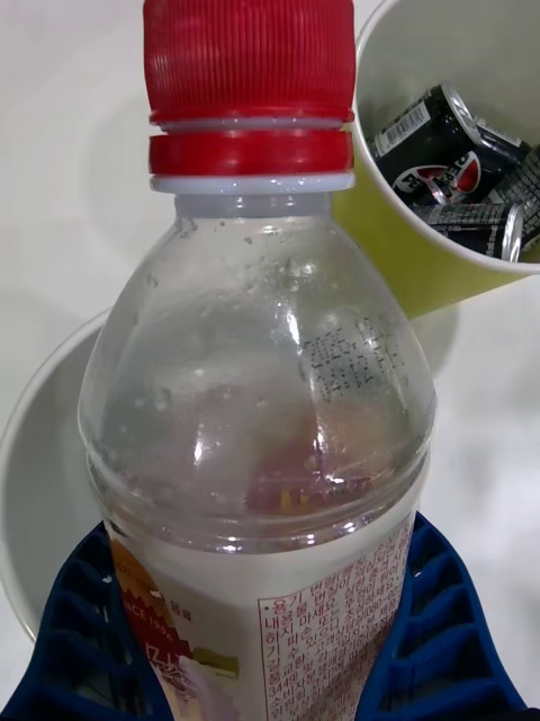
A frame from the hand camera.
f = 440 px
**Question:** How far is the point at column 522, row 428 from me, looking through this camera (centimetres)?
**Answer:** 47.5 centimetres

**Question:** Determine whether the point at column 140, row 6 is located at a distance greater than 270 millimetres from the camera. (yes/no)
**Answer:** Yes

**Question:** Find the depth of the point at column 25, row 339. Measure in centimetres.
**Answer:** 42.5 centimetres

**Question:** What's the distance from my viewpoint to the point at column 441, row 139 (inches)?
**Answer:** 11.6 inches

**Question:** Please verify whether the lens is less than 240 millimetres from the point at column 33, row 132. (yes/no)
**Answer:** No

